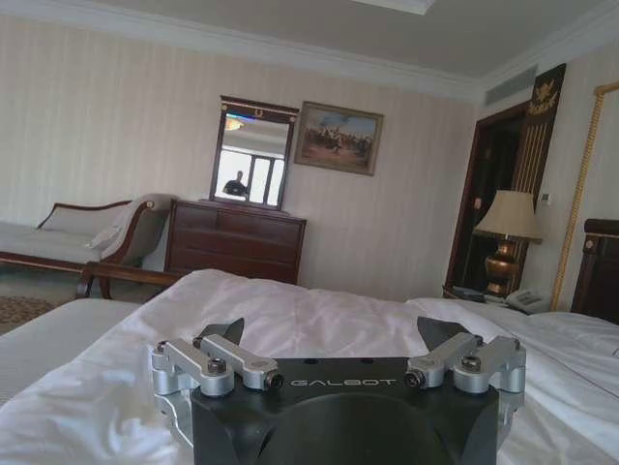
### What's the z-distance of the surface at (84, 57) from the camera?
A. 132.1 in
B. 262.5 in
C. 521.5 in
A. 132.1 in

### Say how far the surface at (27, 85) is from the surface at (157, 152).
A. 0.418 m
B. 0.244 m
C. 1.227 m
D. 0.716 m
C. 1.227 m

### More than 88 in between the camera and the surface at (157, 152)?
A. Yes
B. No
A. Yes

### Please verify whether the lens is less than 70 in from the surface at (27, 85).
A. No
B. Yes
A. No

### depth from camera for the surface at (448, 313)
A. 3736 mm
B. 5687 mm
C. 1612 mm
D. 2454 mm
C. 1612 mm

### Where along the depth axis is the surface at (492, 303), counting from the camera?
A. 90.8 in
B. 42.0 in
A. 90.8 in

